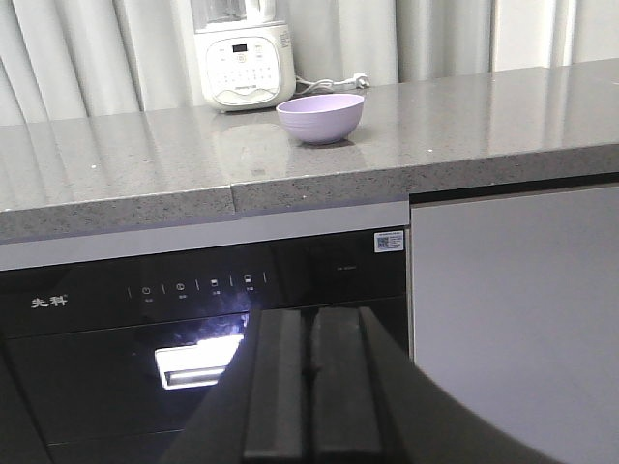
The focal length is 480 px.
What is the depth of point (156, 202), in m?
0.61
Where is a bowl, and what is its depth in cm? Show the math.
Pixel: (319, 120)
Edge pixels: (280, 118), (360, 118)
Apparent span = 360 - 280 = 80 px
Physical span ≈ 11.8 cm
Depth = focal length * physical span / apparent span = 480 * 11.8 / 80 = 70.8 cm
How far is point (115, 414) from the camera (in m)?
0.76
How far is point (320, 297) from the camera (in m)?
0.69
